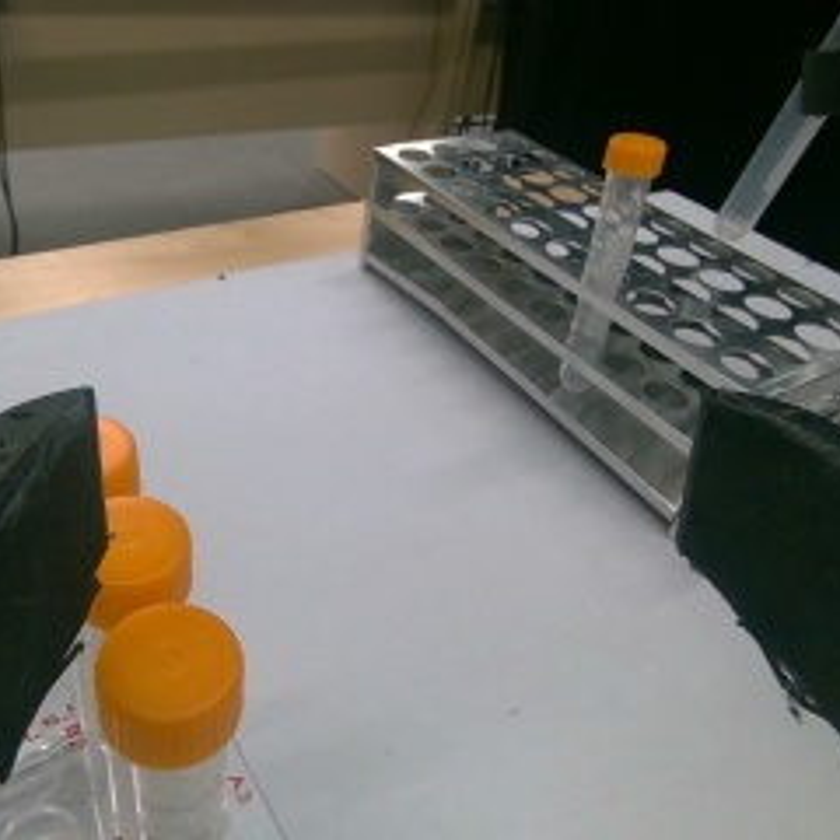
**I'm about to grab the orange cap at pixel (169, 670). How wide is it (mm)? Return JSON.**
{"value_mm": 19}

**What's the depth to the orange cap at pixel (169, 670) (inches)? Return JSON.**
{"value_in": 4.1}

